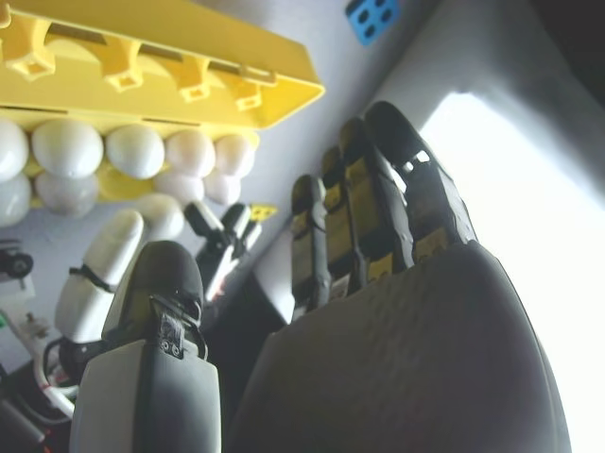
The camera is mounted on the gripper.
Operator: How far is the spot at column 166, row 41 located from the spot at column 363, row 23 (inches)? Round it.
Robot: Close to 8 inches.
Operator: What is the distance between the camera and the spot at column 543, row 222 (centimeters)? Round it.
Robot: Roughly 30 centimeters from the viewpoint.
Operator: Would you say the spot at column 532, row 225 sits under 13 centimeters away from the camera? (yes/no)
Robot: No.
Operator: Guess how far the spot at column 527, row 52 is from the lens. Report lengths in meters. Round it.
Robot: 0.29 meters or so.
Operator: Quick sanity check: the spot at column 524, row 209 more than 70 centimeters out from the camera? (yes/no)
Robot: No.
